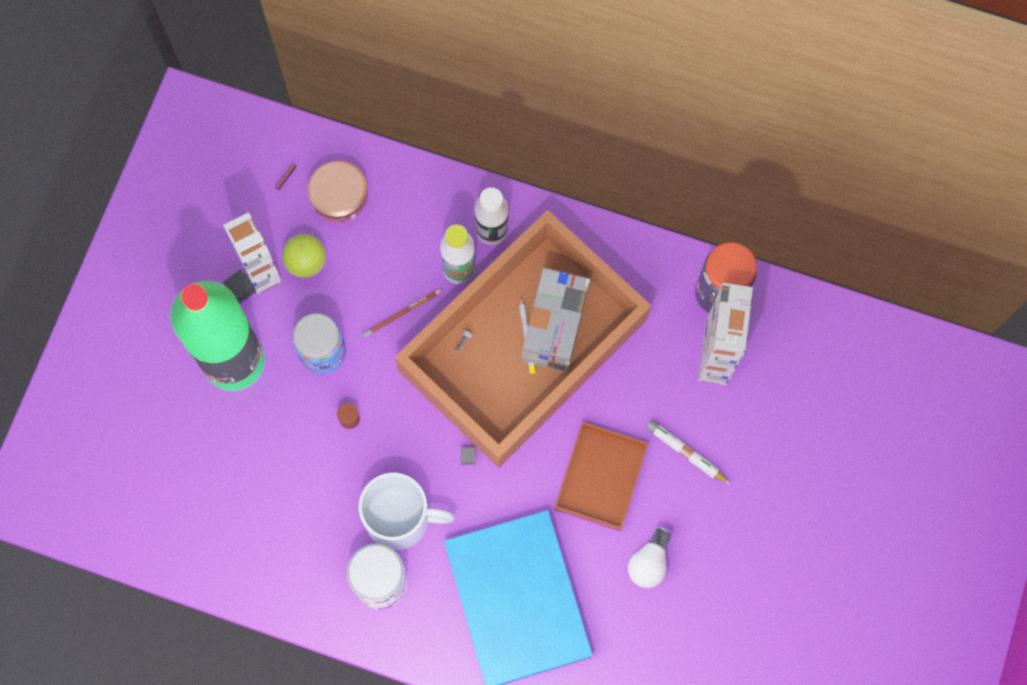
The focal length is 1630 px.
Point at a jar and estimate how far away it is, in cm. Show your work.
Location: (318, 343)
Edges: (297, 353), (341, 334)
Apparent span = sqrt((341 - 297)^2 + (353 - 334)^2) = 48 px
Physical span: about 6.4 cm
Distance = focal length * physical span / apparent span = 1630 * 6.4 / 48 = 217.3 cm
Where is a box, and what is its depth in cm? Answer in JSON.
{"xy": [253, 253], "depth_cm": 216.9}
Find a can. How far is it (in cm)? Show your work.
Location: (338, 191)
Edges: (330, 161), (345, 220)
Apparent span = sqrt((345 - 330)^2 + (220 - 161)^2) = 61 px
Physical span: about 9.0 cm
Distance = focal length * physical span / apparent span = 1630 * 9.0 / 61 = 240.5 cm
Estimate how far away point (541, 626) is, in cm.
216.1
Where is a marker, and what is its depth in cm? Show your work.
Location: (685, 451)
Edges: (649, 423), (729, 483)
Apparent span = sqrt((729 - 649)^2 + (483 - 423)^2) = 100 px
Physical span: about 13.8 cm
Distance = focal length * physical span / apparent span = 1630 * 13.8 / 100 = 224.9 cm
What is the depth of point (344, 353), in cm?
227.8
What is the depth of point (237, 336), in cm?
209.2
